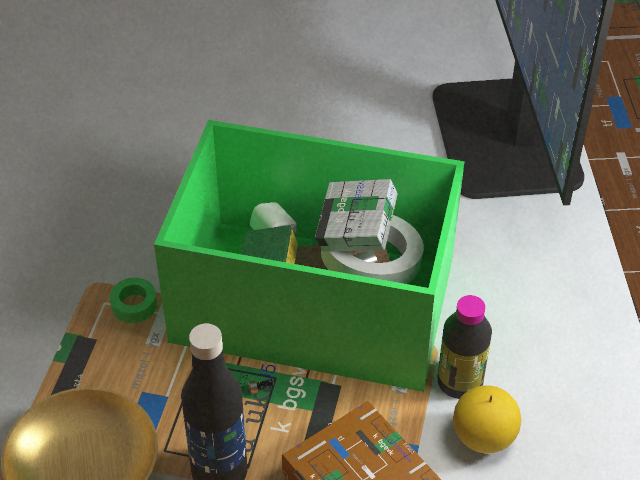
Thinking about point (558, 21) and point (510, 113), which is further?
point (510, 113)

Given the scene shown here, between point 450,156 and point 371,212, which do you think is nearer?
point 371,212

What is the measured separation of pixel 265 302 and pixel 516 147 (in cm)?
48.0

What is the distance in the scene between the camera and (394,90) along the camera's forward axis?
174.4 cm

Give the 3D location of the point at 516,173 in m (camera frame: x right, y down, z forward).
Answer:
(0.255, -0.086, 1.620)

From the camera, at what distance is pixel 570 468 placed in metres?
1.34

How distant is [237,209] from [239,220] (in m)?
0.02

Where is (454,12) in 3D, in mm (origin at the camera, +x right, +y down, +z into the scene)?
(200, -339, 1862)

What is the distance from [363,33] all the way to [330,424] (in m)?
0.71

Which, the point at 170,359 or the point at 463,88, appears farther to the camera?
the point at 463,88

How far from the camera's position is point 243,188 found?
1.51 m

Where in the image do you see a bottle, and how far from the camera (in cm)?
(464, 348), 132.7 cm

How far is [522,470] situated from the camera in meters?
1.33

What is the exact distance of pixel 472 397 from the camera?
132.1cm

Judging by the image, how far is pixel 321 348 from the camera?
4.548ft

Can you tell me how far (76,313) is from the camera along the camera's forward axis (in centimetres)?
147.5

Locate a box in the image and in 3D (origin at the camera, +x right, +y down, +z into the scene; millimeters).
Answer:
[356,215], at (40, -27, 1378)

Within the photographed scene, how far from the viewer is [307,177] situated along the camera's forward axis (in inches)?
57.96

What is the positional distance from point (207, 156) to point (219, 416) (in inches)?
14.09
